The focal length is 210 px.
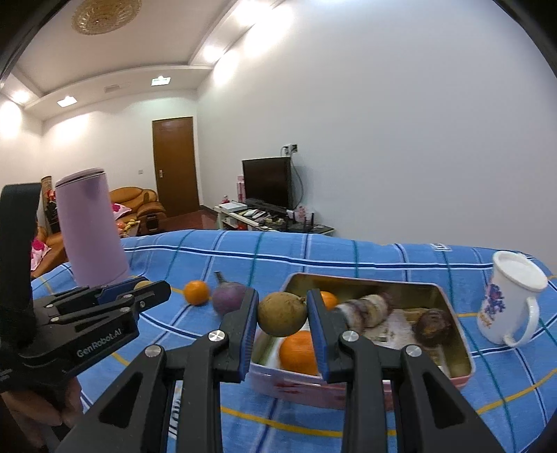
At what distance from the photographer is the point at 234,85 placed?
2.25 meters

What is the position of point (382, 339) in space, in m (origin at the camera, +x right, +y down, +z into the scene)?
(0.117, 0.114, 0.208)

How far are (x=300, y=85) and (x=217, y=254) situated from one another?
1.74m

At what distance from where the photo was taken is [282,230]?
1.52 meters

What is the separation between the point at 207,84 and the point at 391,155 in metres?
3.63

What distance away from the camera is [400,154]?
3.351 feet

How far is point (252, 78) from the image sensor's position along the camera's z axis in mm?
1928

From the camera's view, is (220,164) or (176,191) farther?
(176,191)

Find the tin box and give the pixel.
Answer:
(463,348)

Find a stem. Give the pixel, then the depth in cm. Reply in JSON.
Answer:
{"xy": [220, 277], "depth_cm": 26.7}

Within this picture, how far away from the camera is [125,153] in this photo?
3.07 metres

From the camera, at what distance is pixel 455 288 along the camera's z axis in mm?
235

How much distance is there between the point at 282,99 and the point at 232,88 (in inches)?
48.32

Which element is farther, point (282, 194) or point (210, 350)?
point (282, 194)

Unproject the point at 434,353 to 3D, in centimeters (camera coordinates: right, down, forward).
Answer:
(17.1, 12.6, 16.7)

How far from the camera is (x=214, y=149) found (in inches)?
125.52

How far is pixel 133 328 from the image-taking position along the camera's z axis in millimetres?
90

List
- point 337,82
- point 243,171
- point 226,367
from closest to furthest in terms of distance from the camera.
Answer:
point 226,367 → point 337,82 → point 243,171

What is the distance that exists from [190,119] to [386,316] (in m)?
4.75
